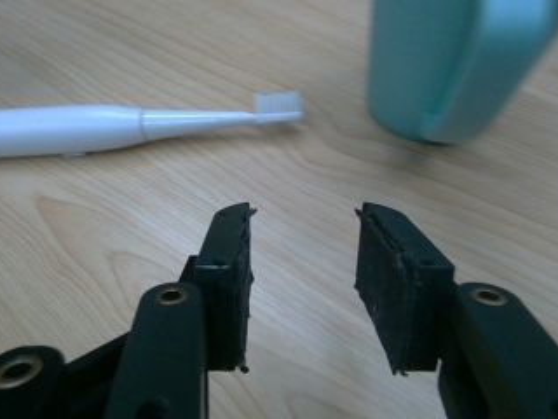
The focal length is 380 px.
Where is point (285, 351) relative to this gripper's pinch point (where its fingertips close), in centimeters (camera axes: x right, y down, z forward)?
(-0.5, 4.7, 3.1)

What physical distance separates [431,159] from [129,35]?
8.48 inches

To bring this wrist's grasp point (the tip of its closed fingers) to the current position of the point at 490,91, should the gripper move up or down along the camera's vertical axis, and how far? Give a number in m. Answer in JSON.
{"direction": "up", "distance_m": 0.043}

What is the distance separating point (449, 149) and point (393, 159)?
0.094ft

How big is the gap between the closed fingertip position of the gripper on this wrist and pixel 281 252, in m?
0.05

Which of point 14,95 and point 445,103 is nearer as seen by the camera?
point 445,103

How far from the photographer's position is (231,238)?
8.1cm

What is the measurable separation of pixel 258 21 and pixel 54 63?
5.50 inches

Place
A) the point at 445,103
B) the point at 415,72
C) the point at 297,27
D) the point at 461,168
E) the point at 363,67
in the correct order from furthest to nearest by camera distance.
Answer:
the point at 297,27, the point at 363,67, the point at 461,168, the point at 415,72, the point at 445,103

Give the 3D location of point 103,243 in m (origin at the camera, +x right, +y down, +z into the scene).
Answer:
(-0.081, 0.016, 0.173)

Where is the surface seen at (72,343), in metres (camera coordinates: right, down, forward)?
(-0.083, 0.053, 0.150)

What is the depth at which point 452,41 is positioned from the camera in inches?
5.27

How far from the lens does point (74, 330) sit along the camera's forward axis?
0.499 ft

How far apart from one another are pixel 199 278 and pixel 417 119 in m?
0.14

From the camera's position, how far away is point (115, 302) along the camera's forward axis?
0.517 ft

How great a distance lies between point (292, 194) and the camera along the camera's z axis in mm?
181

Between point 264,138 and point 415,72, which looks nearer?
point 415,72

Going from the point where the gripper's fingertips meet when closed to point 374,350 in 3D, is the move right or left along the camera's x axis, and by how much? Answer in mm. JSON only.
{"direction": "right", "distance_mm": 28}

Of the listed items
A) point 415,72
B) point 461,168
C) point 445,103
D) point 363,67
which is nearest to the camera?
point 445,103

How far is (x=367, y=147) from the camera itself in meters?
0.19

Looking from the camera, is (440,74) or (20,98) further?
(20,98)

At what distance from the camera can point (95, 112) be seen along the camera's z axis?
7.53 inches

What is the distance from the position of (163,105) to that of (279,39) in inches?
3.49

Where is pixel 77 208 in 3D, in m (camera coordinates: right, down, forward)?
(-0.099, 0.000, 0.185)

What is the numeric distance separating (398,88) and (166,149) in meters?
0.12

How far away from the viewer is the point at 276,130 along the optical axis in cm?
20.4

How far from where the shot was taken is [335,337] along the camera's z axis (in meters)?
0.14
